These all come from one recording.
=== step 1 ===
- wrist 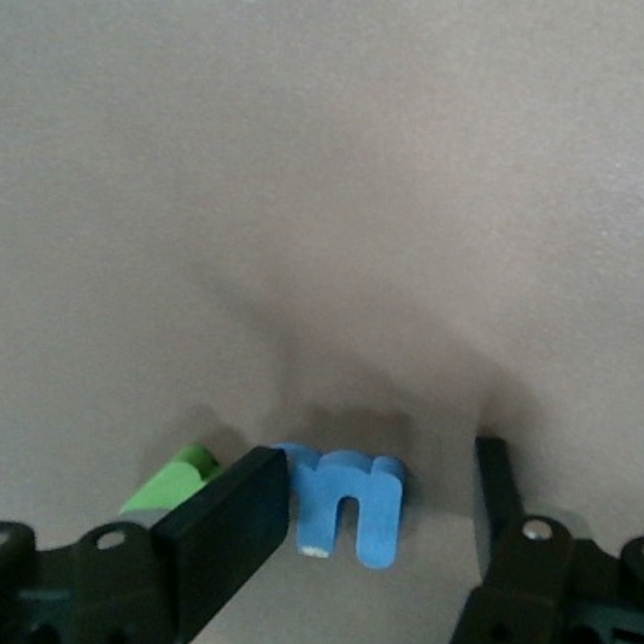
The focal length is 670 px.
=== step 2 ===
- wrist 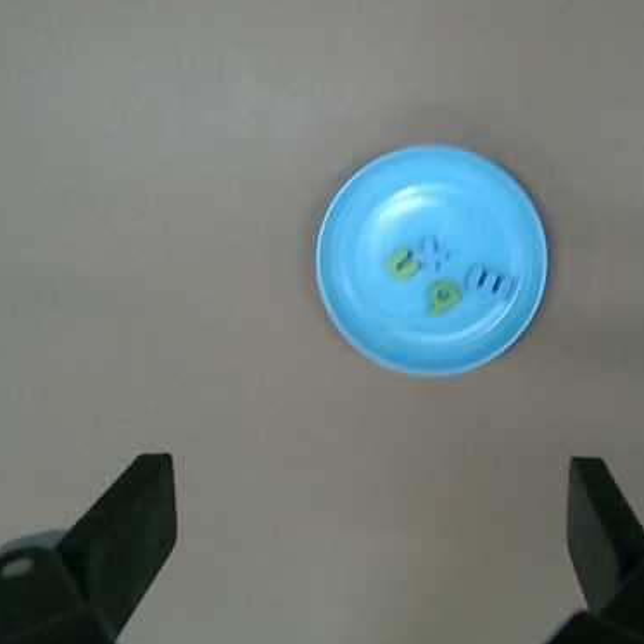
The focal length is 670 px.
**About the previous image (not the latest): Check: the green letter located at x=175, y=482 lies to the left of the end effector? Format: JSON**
{"result": true}

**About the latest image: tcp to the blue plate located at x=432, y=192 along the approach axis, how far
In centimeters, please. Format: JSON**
{"result_cm": 43.5}

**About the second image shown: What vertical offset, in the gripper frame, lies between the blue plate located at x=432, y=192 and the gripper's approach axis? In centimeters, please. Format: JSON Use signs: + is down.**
{"down_cm": -6.8}

